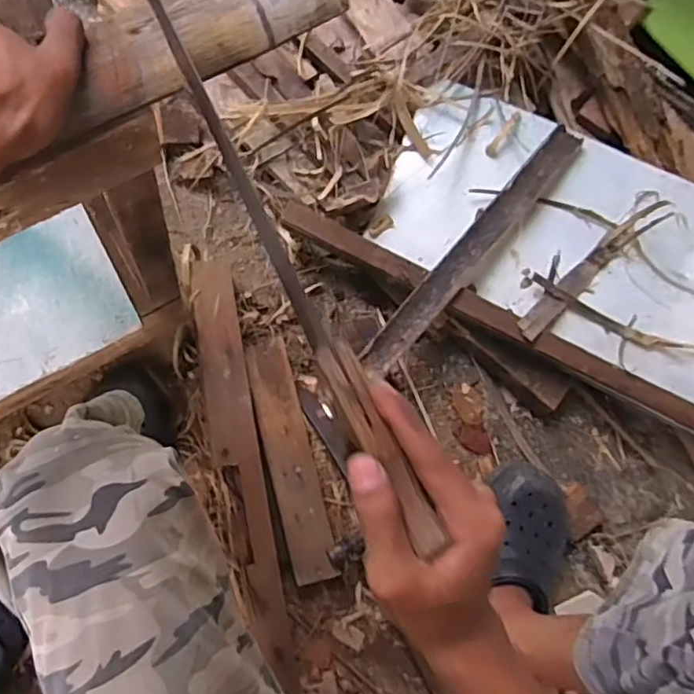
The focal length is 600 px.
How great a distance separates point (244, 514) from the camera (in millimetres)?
785

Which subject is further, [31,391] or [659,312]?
[659,312]

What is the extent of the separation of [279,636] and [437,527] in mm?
526

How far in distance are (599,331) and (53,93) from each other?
0.787m

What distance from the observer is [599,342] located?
2.936ft

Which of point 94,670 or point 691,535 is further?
point 691,535

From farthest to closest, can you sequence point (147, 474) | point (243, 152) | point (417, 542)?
1. point (243, 152)
2. point (147, 474)
3. point (417, 542)

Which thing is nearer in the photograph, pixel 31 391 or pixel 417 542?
pixel 417 542

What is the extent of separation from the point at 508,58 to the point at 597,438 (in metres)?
0.562

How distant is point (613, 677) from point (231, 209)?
2.392 feet

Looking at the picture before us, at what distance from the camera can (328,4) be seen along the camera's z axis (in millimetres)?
362

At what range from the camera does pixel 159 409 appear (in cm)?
84.3

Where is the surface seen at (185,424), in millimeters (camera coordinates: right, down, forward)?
(-236, 110, 849)

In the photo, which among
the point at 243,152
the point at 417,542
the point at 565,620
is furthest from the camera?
the point at 243,152

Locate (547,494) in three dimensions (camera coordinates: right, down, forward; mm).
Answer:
(250, 189, 838)

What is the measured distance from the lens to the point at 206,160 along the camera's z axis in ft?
2.887

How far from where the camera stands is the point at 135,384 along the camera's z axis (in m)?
0.839

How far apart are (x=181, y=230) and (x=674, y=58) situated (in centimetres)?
78.7

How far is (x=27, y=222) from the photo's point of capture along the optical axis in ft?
1.190

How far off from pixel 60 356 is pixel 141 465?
1.450ft

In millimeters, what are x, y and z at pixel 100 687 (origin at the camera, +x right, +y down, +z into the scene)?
(-139, 189, 326)

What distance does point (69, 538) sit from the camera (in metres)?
0.320

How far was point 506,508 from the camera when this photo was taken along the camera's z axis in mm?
833
